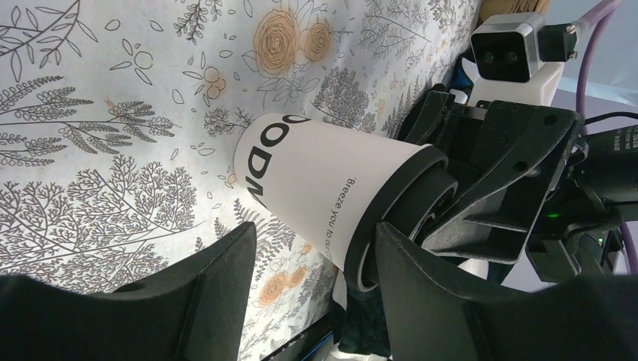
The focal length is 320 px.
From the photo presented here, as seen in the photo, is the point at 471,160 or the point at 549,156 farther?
the point at 471,160

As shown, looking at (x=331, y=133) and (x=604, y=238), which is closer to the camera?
(x=331, y=133)

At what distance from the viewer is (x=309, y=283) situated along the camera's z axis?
0.404 m

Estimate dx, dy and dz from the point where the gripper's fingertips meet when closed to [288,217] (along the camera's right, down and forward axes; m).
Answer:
(-0.017, 0.001, 0.042)

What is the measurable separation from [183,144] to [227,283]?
0.106 metres

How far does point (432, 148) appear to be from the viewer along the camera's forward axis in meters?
0.165

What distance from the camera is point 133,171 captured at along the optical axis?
16.5 cm

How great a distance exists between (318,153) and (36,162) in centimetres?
12.5

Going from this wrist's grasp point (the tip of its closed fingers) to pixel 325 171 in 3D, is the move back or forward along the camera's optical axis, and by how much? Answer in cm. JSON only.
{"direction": "forward", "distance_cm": 2.0}

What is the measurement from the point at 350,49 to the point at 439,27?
0.191m

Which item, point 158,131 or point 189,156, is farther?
point 189,156

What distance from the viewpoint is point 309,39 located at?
8.87 inches

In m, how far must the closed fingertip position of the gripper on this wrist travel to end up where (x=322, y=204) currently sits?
0.019

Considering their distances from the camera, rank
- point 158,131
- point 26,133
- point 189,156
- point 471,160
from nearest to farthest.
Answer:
point 26,133 → point 158,131 → point 189,156 → point 471,160

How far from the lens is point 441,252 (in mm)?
200

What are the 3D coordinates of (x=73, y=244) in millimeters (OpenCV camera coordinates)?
(-120, 30, 156)

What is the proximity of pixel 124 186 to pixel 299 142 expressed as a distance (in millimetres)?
95

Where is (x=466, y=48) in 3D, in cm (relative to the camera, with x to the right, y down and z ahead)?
(22.9, -21.4, 50.5)

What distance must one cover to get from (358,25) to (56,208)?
0.238m

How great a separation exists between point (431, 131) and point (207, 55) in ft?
0.568

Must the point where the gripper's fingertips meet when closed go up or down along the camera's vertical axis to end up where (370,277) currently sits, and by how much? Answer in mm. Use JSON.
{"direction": "down", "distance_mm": 28}

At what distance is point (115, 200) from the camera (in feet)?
0.537

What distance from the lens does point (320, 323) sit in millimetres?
500

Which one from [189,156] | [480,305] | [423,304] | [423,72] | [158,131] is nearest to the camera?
[480,305]

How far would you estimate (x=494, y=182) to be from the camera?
7.60 inches

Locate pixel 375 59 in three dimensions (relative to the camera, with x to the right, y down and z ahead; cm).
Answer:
(5.2, -11.8, 30.6)

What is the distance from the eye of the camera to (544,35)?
0.696 ft
